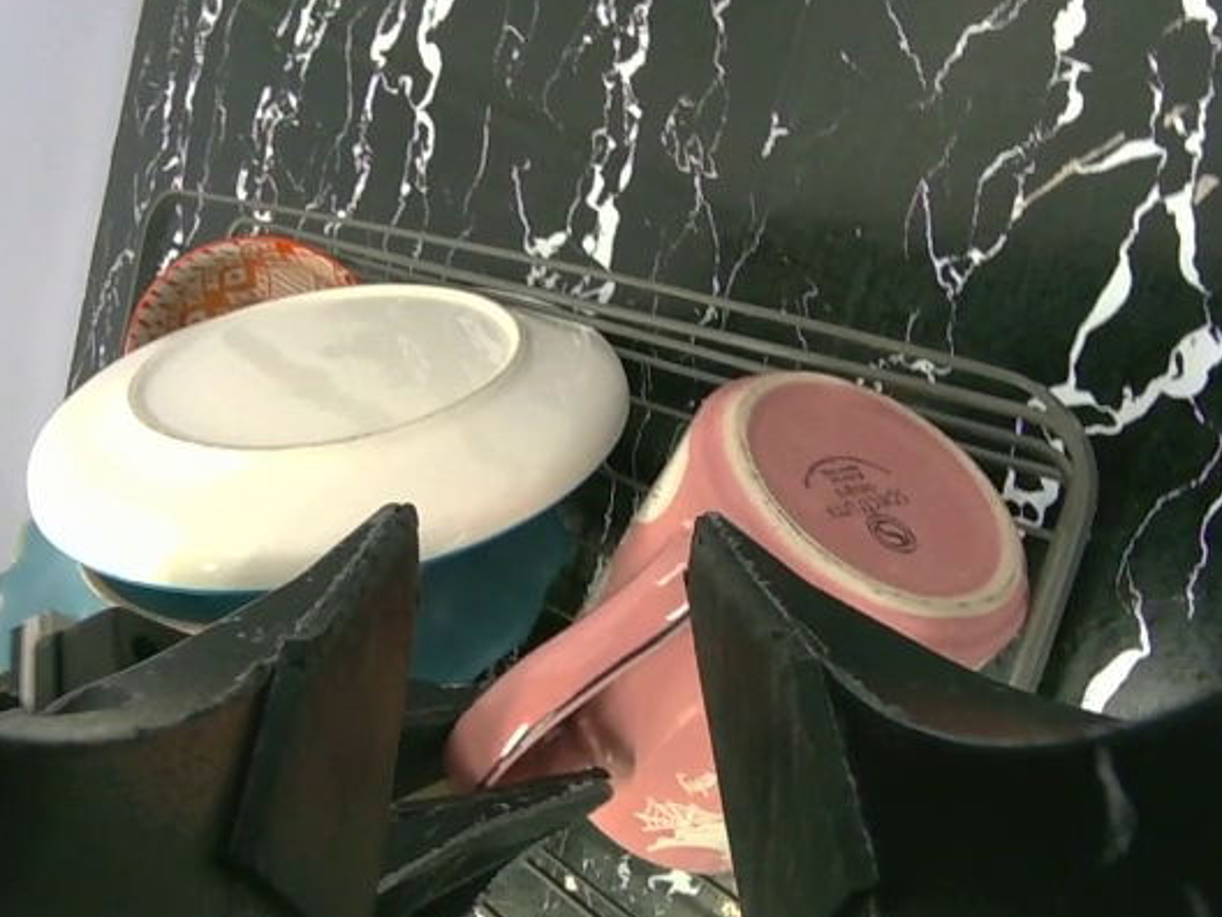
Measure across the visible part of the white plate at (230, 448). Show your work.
Actual size ≈ 18.8 cm
Edge pixels: (29, 488), (623, 379)
Apparent size = sqrt((623 - 29)^2 + (488 - 379)^2) = 604 px
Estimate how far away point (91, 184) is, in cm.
74.3
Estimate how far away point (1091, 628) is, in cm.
26.3
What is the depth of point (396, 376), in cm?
28.9
